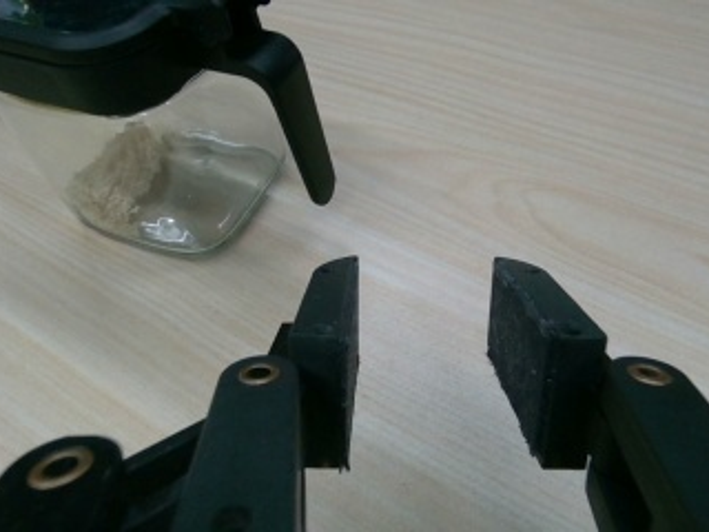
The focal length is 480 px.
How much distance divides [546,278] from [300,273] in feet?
0.356

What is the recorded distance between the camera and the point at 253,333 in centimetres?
16.8

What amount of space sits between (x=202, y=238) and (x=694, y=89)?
0.835 feet

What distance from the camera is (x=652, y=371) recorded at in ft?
0.224

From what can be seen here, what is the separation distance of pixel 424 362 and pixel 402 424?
22 mm

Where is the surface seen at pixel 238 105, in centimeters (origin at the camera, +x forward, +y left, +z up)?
(25.2, 6.0, 8.3)

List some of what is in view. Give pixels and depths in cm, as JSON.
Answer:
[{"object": "jar", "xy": [178, 189], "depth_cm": 21.4}]

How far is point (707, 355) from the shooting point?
15.0 cm

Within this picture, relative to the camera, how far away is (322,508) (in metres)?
0.132

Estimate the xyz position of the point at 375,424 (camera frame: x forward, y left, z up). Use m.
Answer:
(0.145, -0.007, -0.048)

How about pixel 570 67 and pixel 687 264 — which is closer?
pixel 687 264

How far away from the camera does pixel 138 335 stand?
0.561ft

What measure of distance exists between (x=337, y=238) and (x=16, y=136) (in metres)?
0.178

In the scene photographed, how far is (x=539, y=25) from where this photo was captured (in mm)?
287

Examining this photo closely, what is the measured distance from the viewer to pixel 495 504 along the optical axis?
129 millimetres

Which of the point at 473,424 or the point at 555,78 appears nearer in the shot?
the point at 473,424

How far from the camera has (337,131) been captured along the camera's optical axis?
0.766 ft

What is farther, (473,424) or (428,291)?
(428,291)
